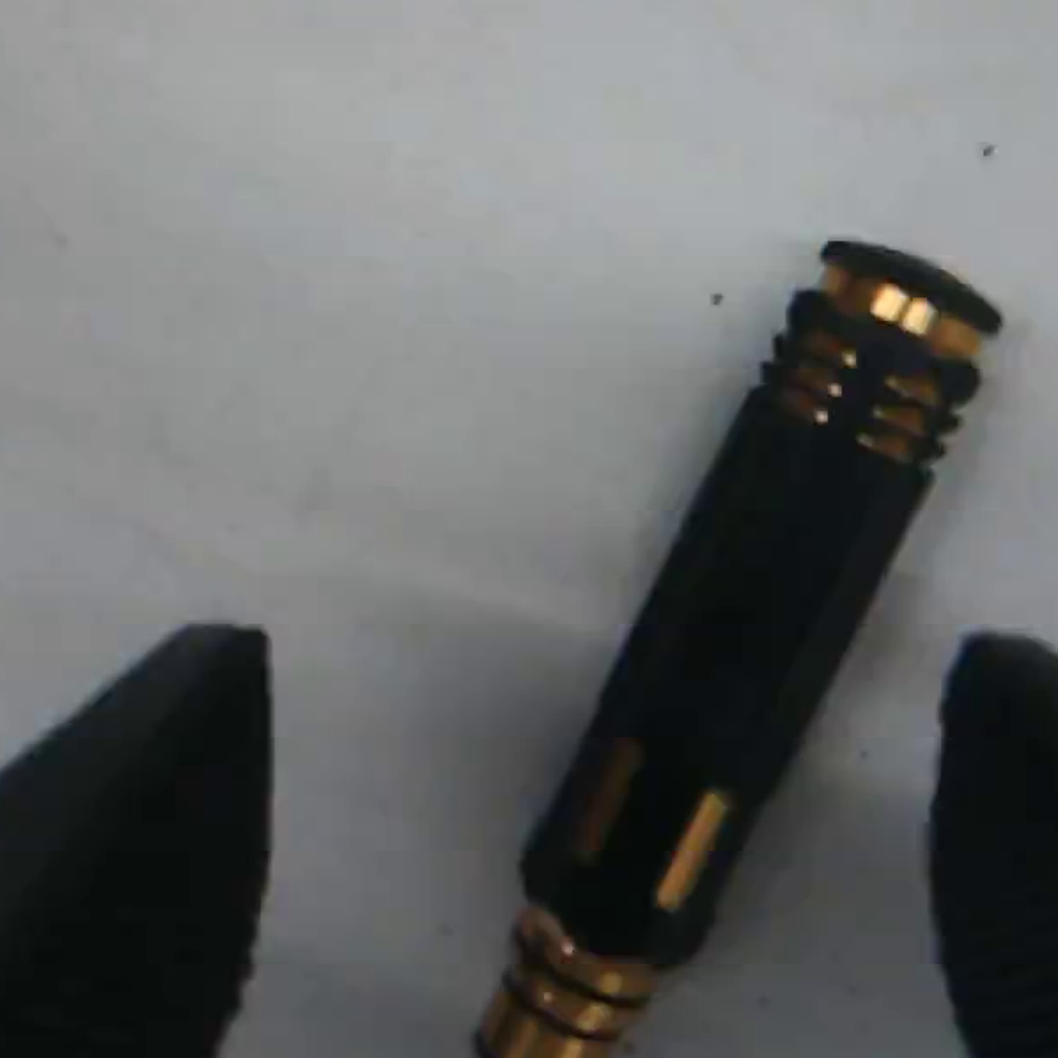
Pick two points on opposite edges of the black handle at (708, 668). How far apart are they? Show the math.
Real size ~ 1.8 cm
Edges: (631, 630), (812, 720)
Size in the image = sqrt((812 - 631)**2 + (720 - 630)**2) = 202 px
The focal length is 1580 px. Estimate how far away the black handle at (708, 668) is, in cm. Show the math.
Depth = focal length * real size / size in the image = 1580 * 1.8 / 202 = 14.1 cm
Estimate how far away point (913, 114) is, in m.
0.151
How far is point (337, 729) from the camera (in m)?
0.159
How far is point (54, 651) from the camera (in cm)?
16.4
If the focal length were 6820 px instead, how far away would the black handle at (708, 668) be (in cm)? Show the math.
Depth = focal length * real size / size in the image = 6820 * 1.8 / 202 = 60.8 cm
